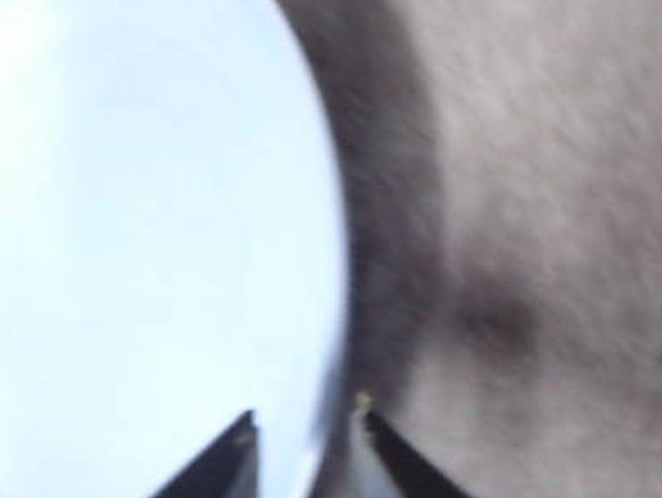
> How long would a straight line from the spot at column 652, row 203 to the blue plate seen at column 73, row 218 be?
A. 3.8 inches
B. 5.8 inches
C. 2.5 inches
B
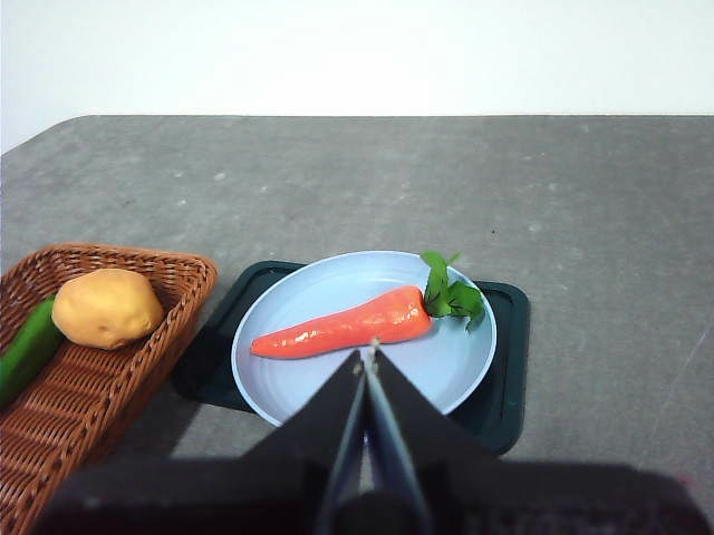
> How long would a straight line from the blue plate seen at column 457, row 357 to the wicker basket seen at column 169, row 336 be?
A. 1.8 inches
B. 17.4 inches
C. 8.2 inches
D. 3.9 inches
C
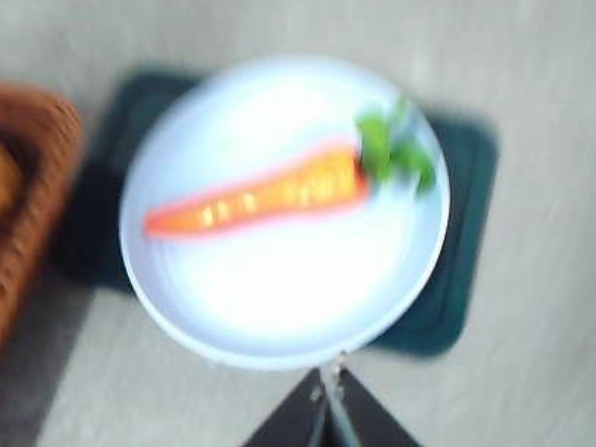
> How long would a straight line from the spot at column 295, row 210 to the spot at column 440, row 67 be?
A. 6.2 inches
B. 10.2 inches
A
